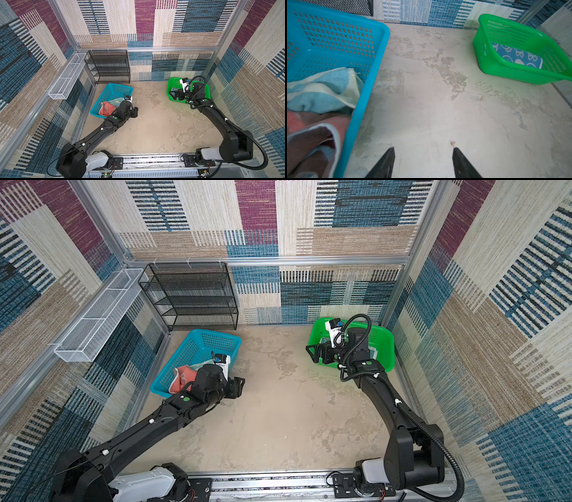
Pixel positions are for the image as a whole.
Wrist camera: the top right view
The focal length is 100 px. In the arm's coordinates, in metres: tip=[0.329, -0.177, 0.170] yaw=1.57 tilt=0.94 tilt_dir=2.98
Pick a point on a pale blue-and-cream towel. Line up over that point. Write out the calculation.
Pale blue-and-cream towel: pixel (325, 90)
Going straight down, the gripper lands at: (408, 141)
Gap right in the image ~ -0.168 m
Gap up in the image ~ 0.083 m
Image right, in the arm's axes = (cos(yaw), sin(yaw)) = (cos(1.57), sin(1.57)) = (0.001, 1.000)
Image up, in the arm's axes = (-sin(yaw), cos(yaw)) = (-1.000, 0.001)
Move = gap right * image right + gap up * image up = -0.168 * (0.001, 1.000) + 0.083 * (-1.000, 0.001) = (-0.083, -0.168) m
Target = tip + move = (0.329, -0.177) + (-0.083, -0.168) = (0.246, -0.345) m
Length of the move = sqrt((-0.083)**2 + (-0.168)**2) = 0.187 m
Already lined up (within 0.02 m)? 0.187 >= 0.02, so no
